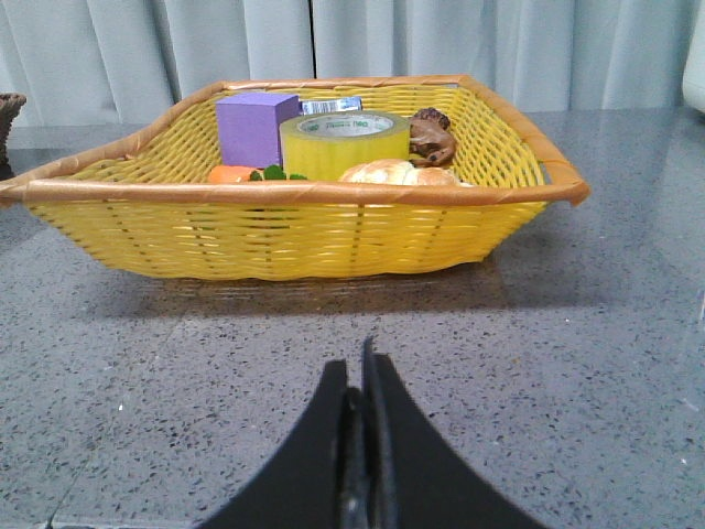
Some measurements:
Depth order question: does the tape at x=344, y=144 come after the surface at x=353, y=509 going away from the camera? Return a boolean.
true
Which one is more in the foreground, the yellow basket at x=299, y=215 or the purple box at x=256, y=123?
the yellow basket
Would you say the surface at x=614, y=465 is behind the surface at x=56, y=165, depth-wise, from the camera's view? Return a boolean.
false
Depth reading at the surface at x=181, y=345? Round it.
~28 centimetres
